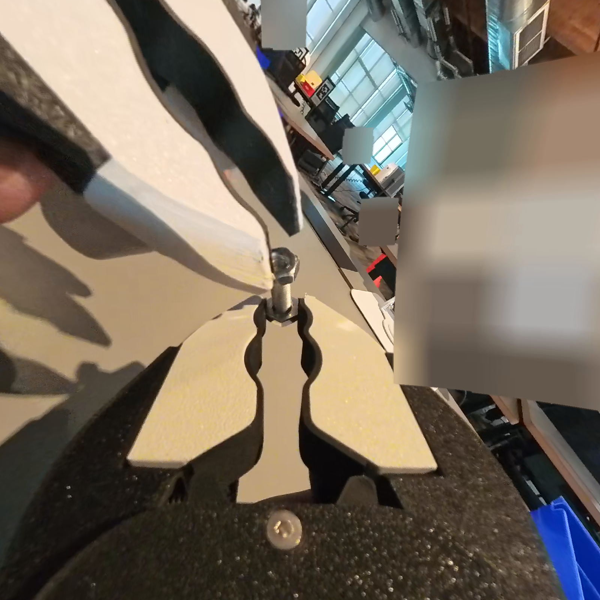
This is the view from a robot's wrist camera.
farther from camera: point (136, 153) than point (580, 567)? no
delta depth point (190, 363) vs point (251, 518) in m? 0.036 m.
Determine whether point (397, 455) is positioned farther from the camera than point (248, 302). no
